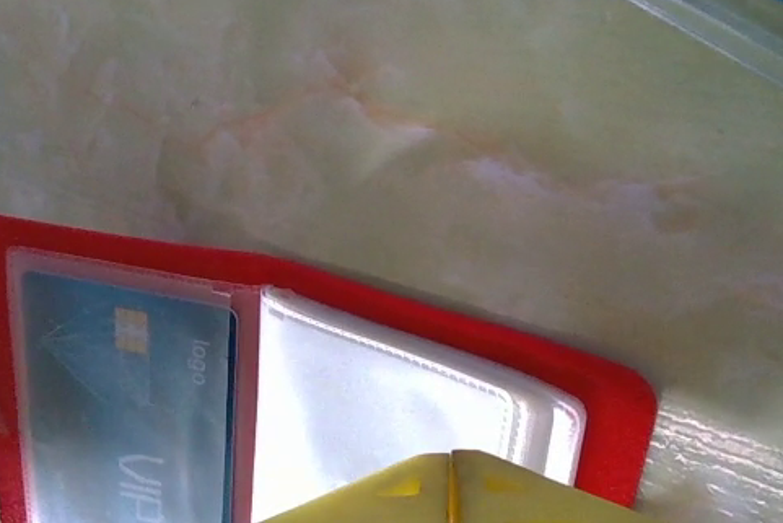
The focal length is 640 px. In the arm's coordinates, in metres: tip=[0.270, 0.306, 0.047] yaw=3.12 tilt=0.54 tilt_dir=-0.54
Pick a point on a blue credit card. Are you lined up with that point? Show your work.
Blue credit card: at (129, 367)
Where the gripper would land: (519, 407)
Offset right in the picture ≈ -0.095 m
Offset up in the picture ≈ -0.003 m
Picture right, in the arm's axes = (cos(yaw), sin(yaw)) = (cos(3.12), sin(3.12)) = (-1.000, 0.022)
Picture up, in the arm's axes = (-sin(yaw), cos(yaw)) = (-0.022, -1.000)
Move = offset right * picture right + offset up * picture up = -0.095 * (-1.000, 0.022) + (-0.003) * (-0.022, -1.000) = (0.095, 0.001) m
Goal = tip + move = (0.270, 0.306) + (0.095, 0.001) = (0.365, 0.307) m
Length of the move = sqrt(0.095^2 + 0.001^2) = 0.095 m
Lined up (within 0.02 m)? 0.095 >= 0.02, so no
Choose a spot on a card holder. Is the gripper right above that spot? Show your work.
Card holder: at (179, 395)
Where the gripper would land: (519, 407)
Offset right in the picture ≈ -0.084 m
Offset up in the picture ≈ -0.010 m
Picture right, in the arm's axes = (cos(yaw), sin(yaw)) = (cos(3.12), sin(3.12)) = (-1.000, 0.022)
Picture up, in the arm's axes = (-sin(yaw), cos(yaw)) = (-0.022, -1.000)
Move = offset right * picture right + offset up * picture up = -0.084 * (-1.000, 0.022) + (-0.010) * (-0.022, -1.000) = (0.084, 0.008) m
Goal = tip + move = (0.270, 0.306) + (0.084, 0.008) = (0.354, 0.314) m
Length of the move = sqrt(0.084^2 + 0.008^2) = 0.084 m
Lined up (within 0.02 m)? 0.084 >= 0.02, so no
